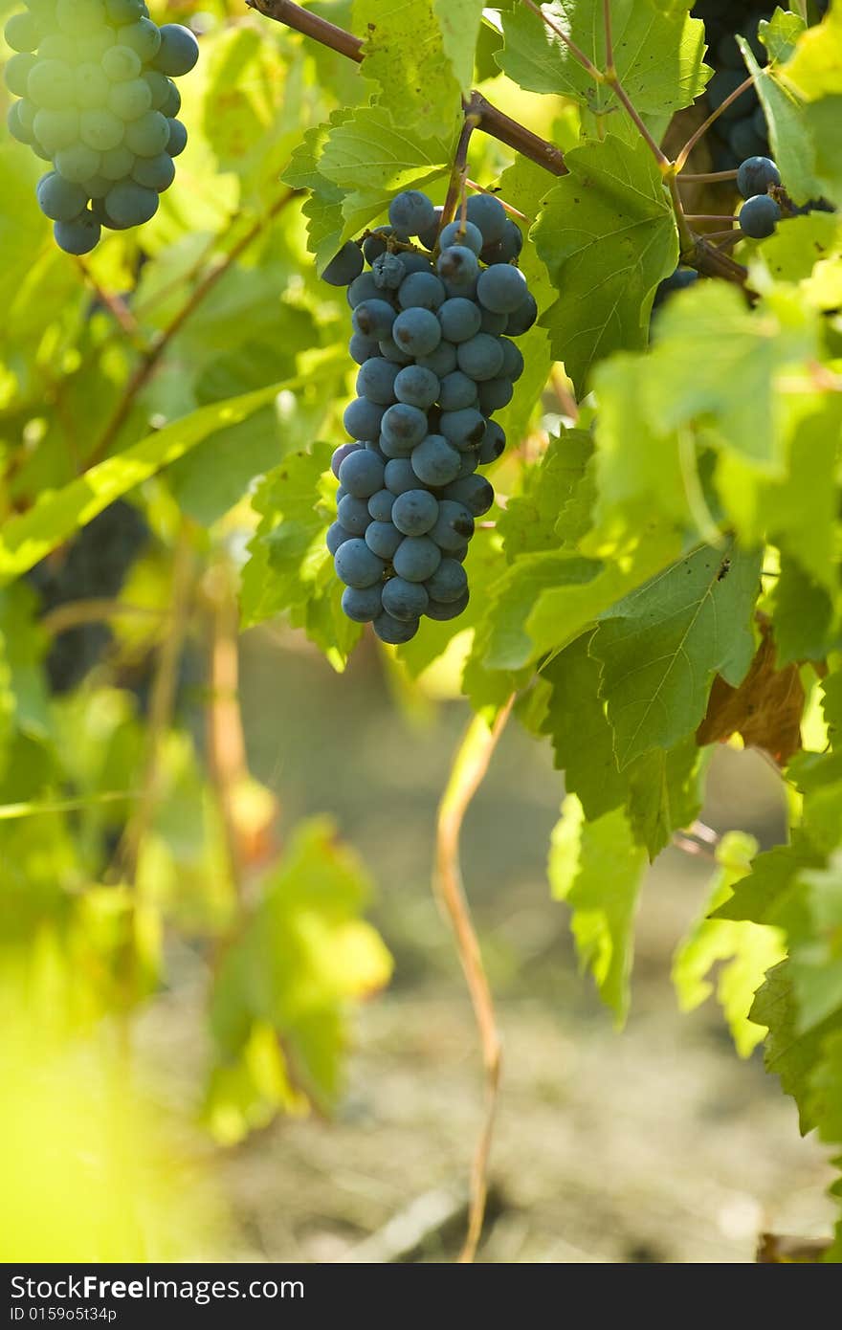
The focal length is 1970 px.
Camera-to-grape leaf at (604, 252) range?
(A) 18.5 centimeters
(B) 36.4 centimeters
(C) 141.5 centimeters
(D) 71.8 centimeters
D
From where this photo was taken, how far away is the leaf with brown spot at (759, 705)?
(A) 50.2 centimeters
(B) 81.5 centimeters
B
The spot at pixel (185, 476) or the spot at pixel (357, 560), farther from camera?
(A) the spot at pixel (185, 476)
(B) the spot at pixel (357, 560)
A
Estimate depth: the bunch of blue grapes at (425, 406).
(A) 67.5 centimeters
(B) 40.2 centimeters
A
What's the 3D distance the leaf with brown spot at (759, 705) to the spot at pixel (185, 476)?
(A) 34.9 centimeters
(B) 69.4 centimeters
A
